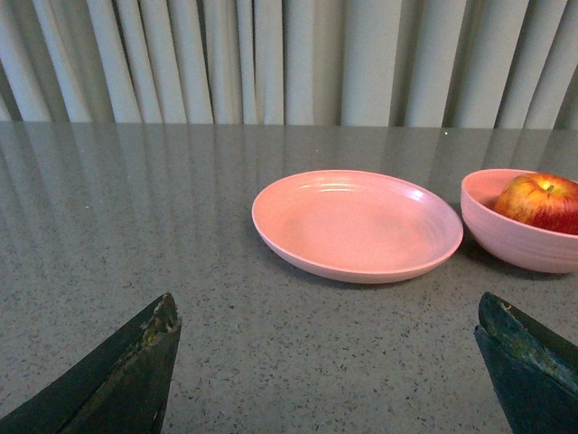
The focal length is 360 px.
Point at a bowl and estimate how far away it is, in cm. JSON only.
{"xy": [519, 242], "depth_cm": 27.4}
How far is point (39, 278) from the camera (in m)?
0.293
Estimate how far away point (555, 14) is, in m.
0.597
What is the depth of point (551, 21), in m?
0.603
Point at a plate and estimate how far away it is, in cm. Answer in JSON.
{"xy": [357, 227], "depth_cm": 36.2}
